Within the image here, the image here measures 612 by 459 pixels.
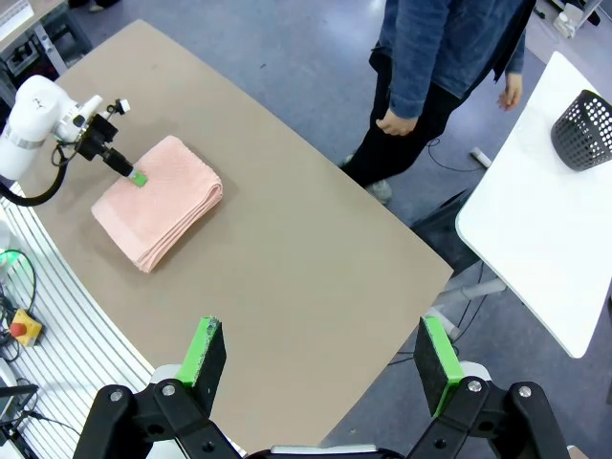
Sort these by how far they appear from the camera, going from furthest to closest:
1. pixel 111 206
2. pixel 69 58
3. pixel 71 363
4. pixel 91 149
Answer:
pixel 69 58 → pixel 71 363 → pixel 111 206 → pixel 91 149

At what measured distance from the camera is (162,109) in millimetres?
788

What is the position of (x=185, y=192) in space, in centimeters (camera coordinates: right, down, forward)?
(-24.7, -8.8, 67.5)

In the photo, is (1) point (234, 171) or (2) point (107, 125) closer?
(2) point (107, 125)

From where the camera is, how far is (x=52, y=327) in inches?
29.06

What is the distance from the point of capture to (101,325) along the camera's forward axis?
0.760 metres

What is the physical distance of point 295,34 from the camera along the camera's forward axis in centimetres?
202.4

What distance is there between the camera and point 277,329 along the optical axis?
679mm

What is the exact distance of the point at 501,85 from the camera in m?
2.222

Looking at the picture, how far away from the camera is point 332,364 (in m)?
0.671

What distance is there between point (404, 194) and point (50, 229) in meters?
1.675

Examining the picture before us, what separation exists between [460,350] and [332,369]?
1.280 m

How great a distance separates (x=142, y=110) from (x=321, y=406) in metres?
0.817

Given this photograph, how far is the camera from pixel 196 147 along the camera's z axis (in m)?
0.768

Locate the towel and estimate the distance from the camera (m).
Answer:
(163, 206), 0.663 m

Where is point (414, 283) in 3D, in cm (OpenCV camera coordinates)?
(23.7, 10.5, 73.8)

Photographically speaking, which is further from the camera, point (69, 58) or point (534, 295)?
point (69, 58)

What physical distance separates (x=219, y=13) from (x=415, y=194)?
180.6cm
